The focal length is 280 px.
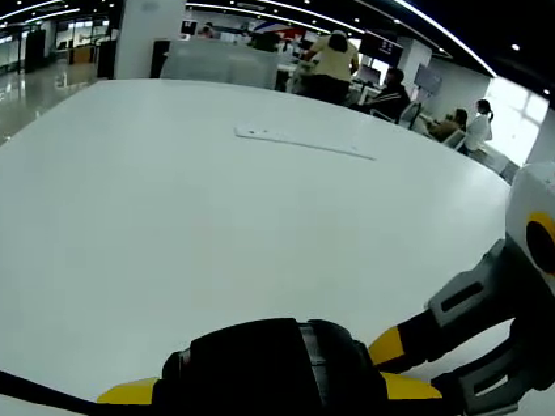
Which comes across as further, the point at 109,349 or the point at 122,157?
the point at 122,157

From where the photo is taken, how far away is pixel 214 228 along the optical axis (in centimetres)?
25.0

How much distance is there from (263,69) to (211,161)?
902 mm

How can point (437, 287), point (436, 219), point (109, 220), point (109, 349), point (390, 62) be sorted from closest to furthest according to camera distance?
point (109, 349) → point (109, 220) → point (437, 287) → point (436, 219) → point (390, 62)

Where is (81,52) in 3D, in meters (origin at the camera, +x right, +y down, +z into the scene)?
(-3.806, -3.232, 3.854)

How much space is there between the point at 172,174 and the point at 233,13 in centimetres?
700.5

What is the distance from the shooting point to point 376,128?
0.911 m

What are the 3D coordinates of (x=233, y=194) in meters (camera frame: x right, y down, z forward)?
(-0.049, -0.016, 0.308)

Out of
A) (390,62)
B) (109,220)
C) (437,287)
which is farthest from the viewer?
(390,62)

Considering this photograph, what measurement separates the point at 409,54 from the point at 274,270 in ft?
23.246

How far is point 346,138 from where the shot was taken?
65.4 centimetres

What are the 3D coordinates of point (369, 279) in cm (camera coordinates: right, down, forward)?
(8.6, 6.5, 24.3)

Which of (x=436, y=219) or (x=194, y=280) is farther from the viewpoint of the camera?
(x=436, y=219)

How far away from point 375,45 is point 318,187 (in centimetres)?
378.2

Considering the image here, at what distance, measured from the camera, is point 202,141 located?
416mm

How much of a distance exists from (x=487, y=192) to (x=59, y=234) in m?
1.090

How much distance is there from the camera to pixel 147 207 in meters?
0.252

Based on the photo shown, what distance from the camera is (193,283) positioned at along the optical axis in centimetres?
19.2

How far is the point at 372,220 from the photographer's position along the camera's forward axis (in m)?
0.337

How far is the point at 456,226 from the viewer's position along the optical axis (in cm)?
41.2

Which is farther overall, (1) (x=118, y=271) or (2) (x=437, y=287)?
(2) (x=437, y=287)

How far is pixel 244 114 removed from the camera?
0.605 meters

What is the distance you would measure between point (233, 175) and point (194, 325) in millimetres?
214
